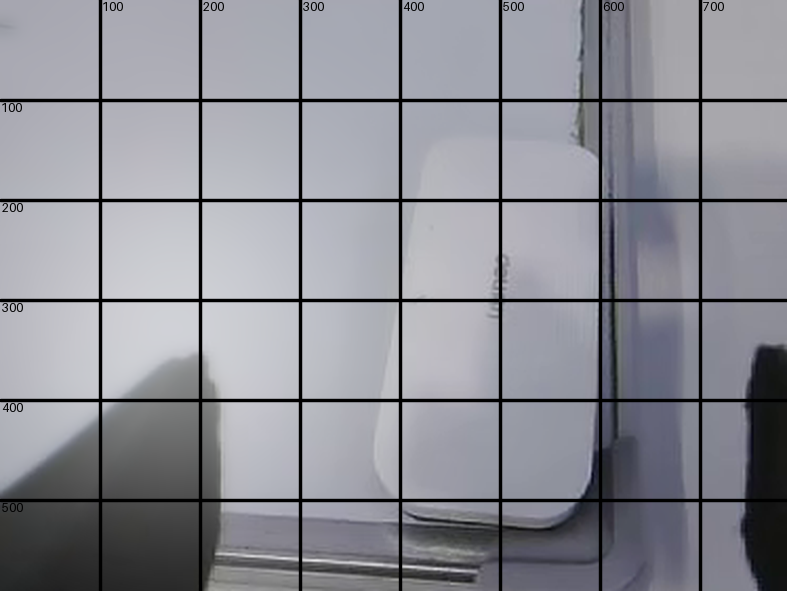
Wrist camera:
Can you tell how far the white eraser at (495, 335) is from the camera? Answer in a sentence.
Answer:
The white eraser at (495, 335) appears at a camera distance of 0.304 m.
